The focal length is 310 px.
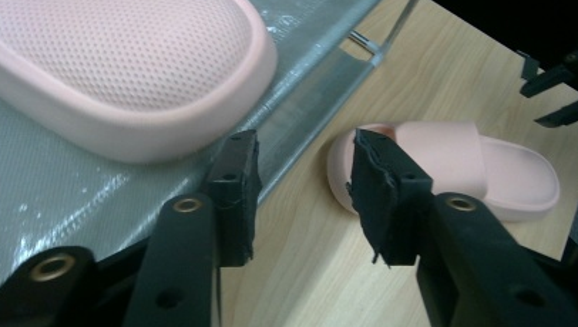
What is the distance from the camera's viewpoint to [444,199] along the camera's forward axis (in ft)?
0.25

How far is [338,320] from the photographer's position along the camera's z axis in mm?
277

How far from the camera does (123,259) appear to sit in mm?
68

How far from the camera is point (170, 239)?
2.54 inches

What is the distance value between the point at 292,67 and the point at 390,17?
14.41 inches

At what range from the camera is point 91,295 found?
0.192 feet

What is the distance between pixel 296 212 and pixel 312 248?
0.04m

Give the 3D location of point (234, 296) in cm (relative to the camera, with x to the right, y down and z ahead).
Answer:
(-4.9, 11.8, 27.2)

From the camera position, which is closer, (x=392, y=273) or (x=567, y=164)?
(x=392, y=273)

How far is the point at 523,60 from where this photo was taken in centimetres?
44.5

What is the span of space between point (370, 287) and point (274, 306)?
0.09 m

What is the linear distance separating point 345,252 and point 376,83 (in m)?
0.21

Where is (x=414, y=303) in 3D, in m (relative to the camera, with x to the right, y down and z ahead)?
(0.119, 0.133, 0.292)

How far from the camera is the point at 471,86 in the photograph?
411 millimetres

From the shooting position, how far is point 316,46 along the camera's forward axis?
0.15 metres

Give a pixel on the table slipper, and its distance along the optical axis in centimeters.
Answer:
[483, 169], 26.3 centimeters

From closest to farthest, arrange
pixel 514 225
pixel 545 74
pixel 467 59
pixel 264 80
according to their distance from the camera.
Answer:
pixel 264 80 → pixel 545 74 → pixel 514 225 → pixel 467 59

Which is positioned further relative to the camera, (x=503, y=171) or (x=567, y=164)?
(x=567, y=164)
